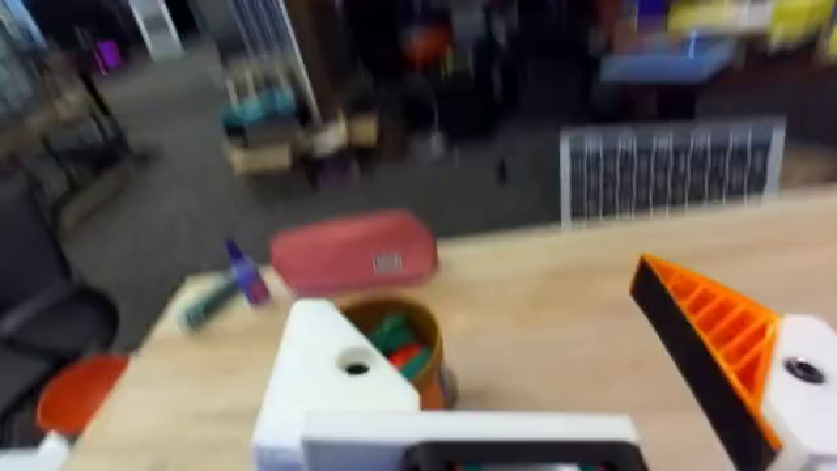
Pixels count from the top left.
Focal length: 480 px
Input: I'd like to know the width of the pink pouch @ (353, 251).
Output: 0.105 m
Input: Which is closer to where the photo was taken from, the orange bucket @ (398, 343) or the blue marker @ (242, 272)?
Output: The orange bucket
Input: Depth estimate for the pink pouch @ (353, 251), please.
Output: 0.646 m
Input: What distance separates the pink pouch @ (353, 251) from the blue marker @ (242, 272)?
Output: 0.169 m
